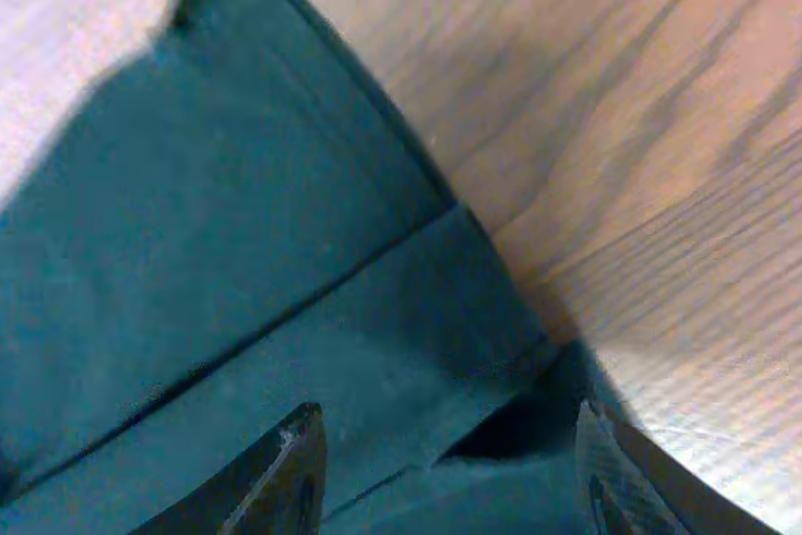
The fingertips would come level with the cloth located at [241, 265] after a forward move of 3.3in.
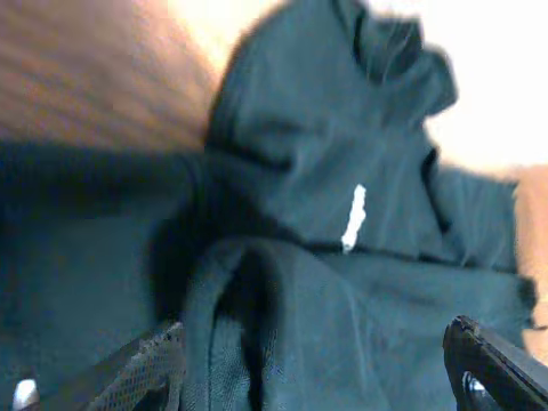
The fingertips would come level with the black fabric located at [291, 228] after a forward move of 4.8in.
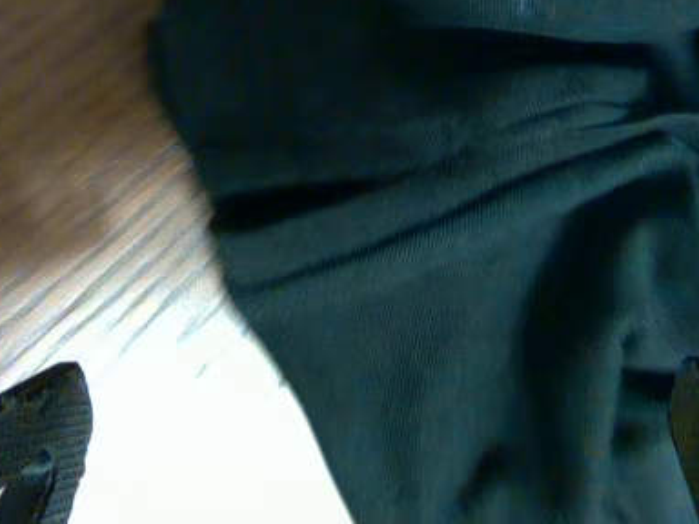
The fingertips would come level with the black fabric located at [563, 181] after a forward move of 3.1in.
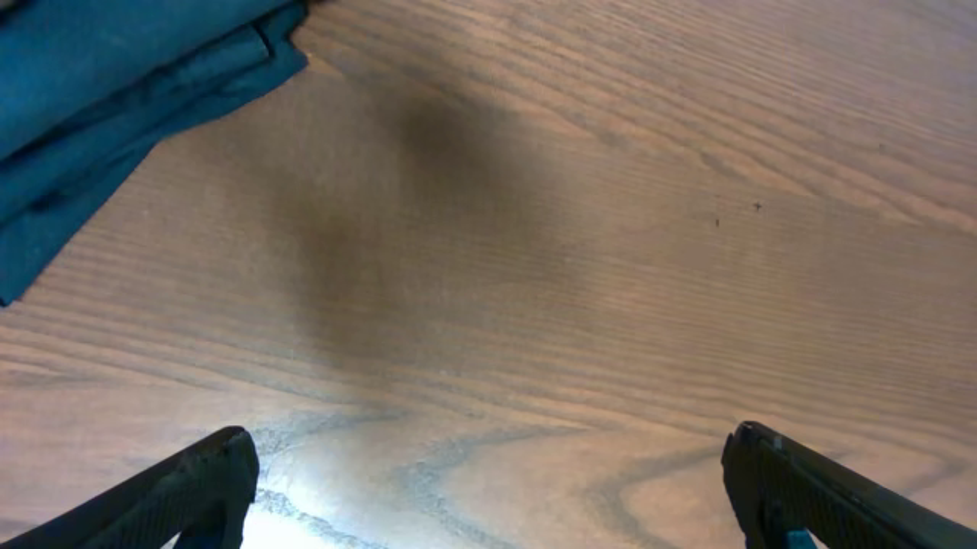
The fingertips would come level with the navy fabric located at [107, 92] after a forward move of 5.9in.
